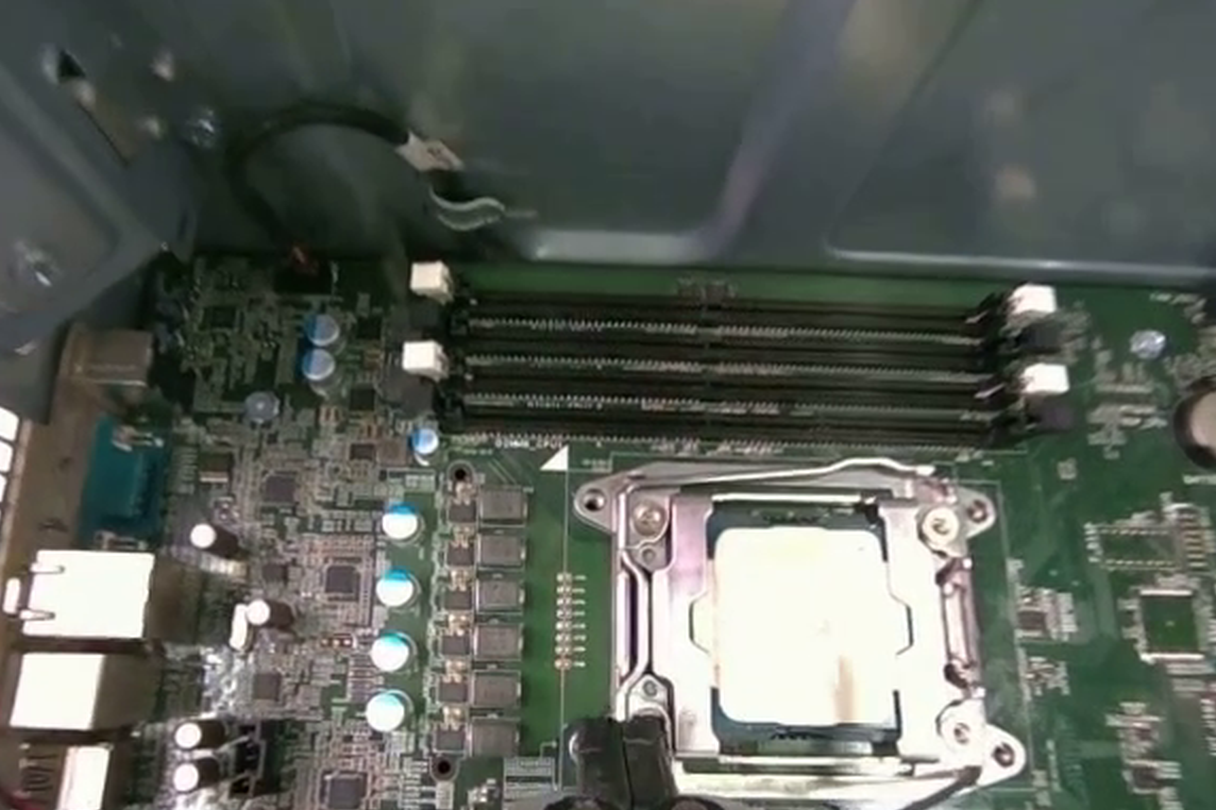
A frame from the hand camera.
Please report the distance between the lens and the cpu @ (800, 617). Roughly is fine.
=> About 0.19 meters
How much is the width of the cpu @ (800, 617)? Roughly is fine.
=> About 0.05 meters
